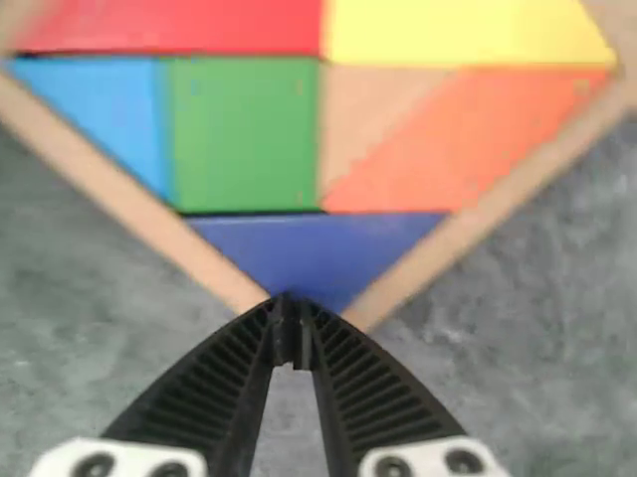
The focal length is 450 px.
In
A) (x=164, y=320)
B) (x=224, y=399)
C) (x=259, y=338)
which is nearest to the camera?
(x=224, y=399)

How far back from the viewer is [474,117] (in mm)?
109

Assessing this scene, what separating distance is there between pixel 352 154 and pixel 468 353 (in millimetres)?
75

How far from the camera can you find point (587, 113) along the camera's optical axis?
4.30 inches

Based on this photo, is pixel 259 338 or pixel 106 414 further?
pixel 106 414

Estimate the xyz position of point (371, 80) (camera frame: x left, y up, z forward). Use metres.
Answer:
(-0.010, 0.037, 0.106)

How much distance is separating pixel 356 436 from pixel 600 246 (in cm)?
9.4

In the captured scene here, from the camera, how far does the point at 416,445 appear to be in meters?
0.08

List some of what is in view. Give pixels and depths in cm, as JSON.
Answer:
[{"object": "light blue triangle", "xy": [91, 99], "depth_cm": 10.5}, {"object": "dark blue triangle", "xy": [318, 248], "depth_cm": 12.1}, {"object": "tan triangle", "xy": [364, 119], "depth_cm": 10.9}, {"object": "red triangle", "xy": [168, 26], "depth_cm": 9.9}, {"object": "green square", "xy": [244, 129], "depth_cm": 10.9}, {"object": "yellow triangle", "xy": [458, 30], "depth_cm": 10.2}]

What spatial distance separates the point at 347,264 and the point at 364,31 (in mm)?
58

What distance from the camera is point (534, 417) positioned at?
151mm

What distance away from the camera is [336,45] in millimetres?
102

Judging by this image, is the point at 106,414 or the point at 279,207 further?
the point at 106,414

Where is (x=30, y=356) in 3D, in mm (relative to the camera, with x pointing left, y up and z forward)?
(89, -35, 134)

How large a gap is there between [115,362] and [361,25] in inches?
4.60

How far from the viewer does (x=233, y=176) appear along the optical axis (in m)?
0.11

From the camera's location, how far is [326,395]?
0.09 metres

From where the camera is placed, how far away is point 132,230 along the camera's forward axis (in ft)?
0.40
